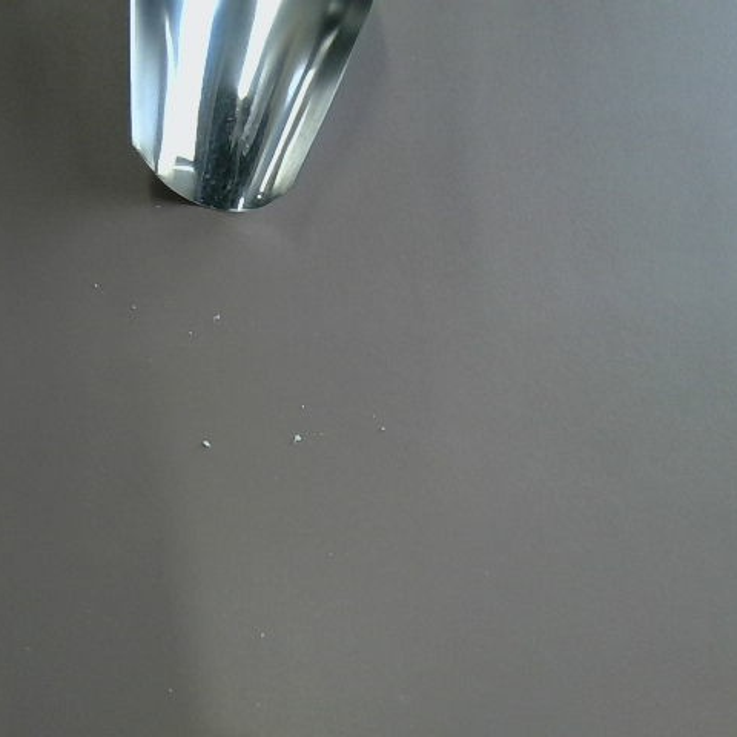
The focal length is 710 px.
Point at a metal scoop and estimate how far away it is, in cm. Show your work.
Position in the image: (243, 91)
Edge pixels: (129, 105), (330, 105)
Apparent size = 330 - 129 = 201 px
Real size ≈ 8.2 cm
Distance from the camera = focal length * real size / apparent size = 710 * 8.2 / 201 = 29.0 cm
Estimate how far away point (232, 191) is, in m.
0.301
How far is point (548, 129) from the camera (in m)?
0.319
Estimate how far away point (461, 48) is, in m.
0.316
